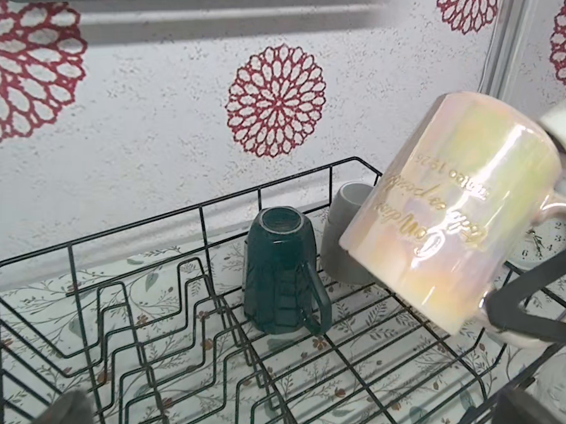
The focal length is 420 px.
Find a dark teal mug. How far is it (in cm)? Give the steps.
Location: (280, 269)
Edges: (288, 206), (288, 333)
Span in pixels = 333 - 206 = 127 px
True span ≈ 13.1 cm
Depth = focal length * true span / span in pixels = 420 * 13.1 / 127 = 43.3 cm
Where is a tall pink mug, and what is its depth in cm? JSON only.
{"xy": [451, 217], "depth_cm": 19.7}
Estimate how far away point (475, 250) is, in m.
0.197
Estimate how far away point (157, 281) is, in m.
0.540
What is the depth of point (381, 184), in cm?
22.4
